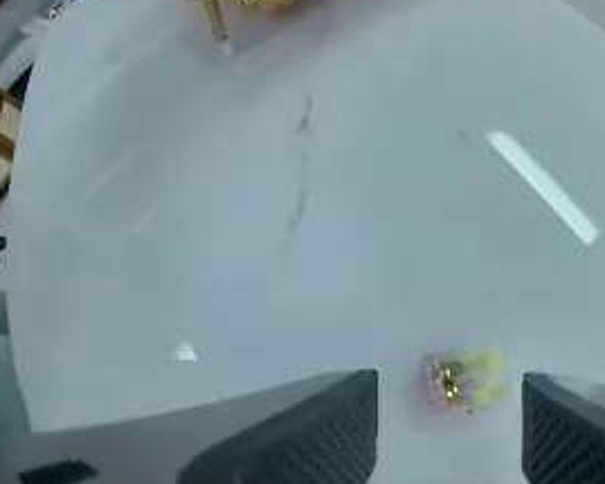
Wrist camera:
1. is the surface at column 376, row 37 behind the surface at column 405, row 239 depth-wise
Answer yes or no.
yes
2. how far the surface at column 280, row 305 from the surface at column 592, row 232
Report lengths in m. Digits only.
0.161
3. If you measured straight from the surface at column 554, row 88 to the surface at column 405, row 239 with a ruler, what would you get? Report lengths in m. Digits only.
0.131
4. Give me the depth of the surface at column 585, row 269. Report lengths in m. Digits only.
0.118
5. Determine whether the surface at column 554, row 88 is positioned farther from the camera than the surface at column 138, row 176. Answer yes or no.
no
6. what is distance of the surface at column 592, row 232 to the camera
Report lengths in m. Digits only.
0.120
